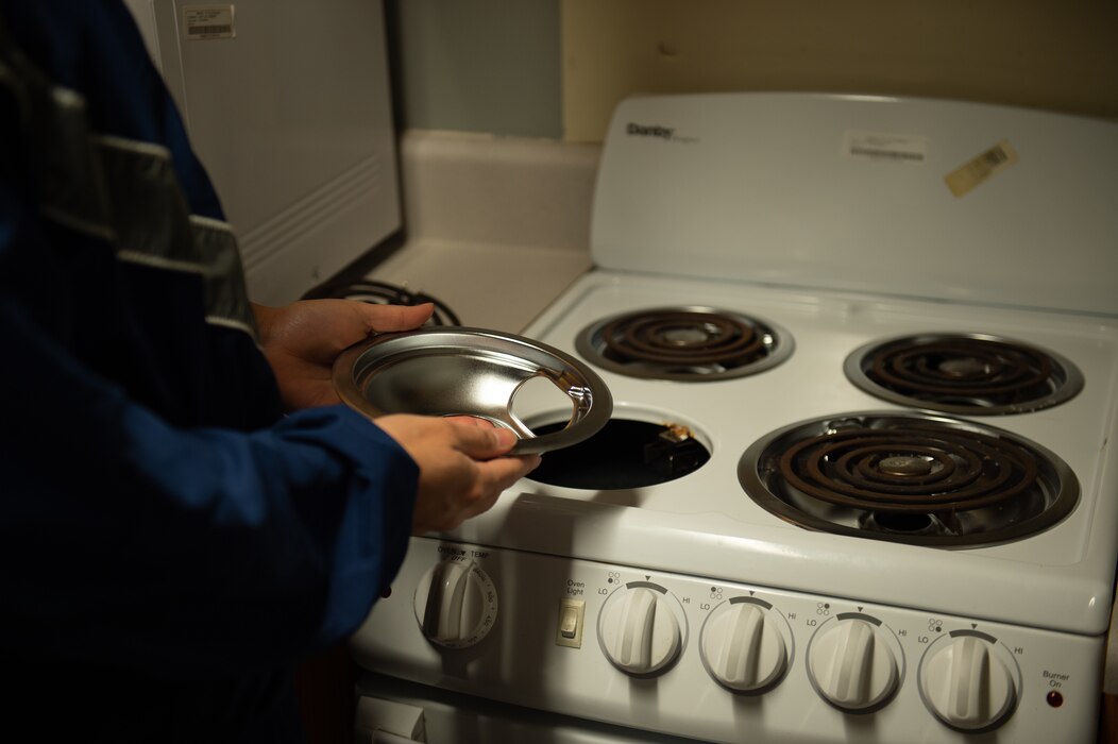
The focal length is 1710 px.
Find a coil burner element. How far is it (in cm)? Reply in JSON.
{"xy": [909, 480], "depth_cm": 115.0}
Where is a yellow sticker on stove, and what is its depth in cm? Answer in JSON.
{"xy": [981, 168], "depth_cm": 142.6}
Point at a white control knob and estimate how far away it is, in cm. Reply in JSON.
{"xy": [852, 664], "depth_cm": 104.5}
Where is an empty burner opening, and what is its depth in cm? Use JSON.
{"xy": [622, 457], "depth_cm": 125.5}
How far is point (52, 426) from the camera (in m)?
0.796
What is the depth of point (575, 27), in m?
1.607
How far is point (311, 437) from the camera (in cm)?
91.6
